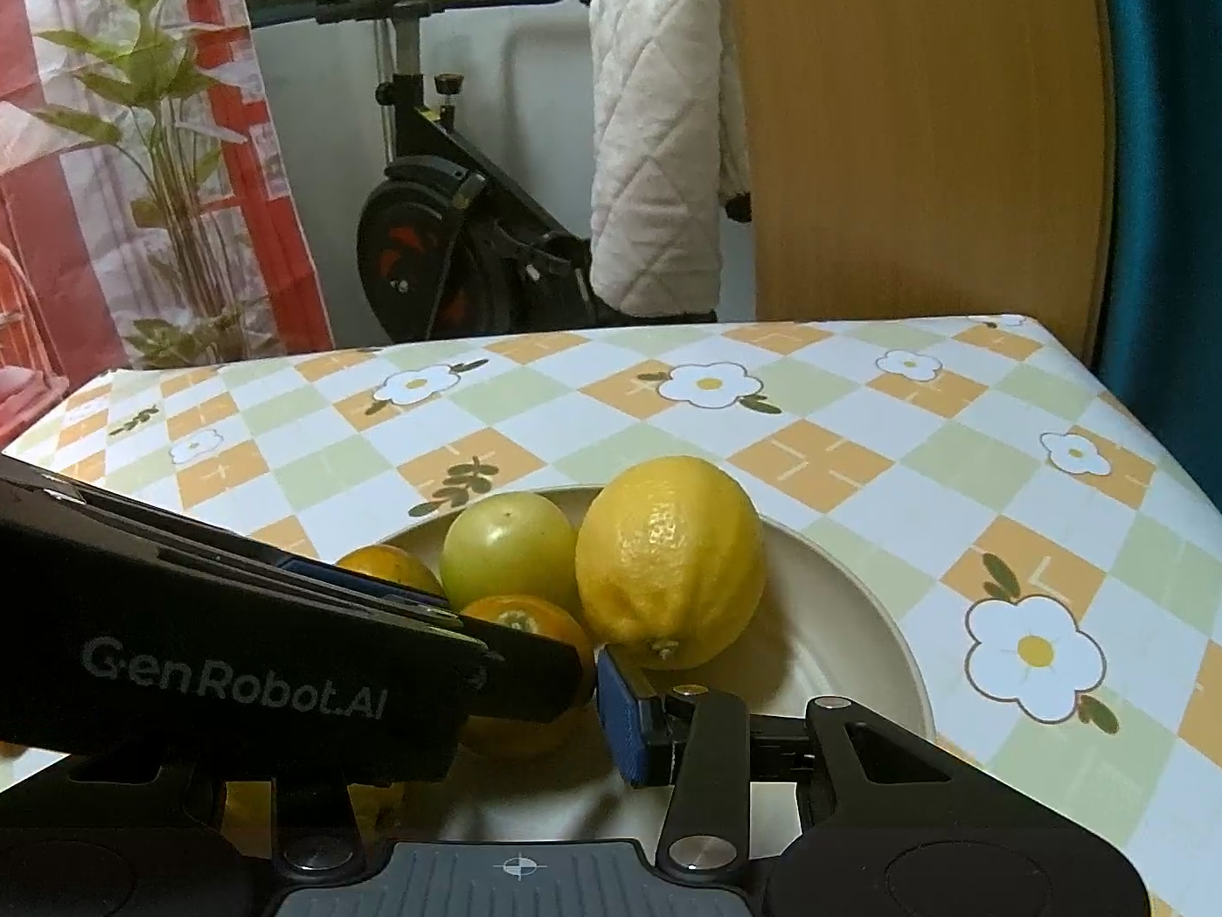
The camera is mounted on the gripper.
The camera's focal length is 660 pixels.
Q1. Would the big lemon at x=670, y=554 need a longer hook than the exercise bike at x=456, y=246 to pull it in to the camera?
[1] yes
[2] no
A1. [2]

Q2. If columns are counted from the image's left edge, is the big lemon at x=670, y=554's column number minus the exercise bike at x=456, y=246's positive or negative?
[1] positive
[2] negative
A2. [1]

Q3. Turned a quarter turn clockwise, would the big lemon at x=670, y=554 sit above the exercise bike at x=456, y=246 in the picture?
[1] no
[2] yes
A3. [1]

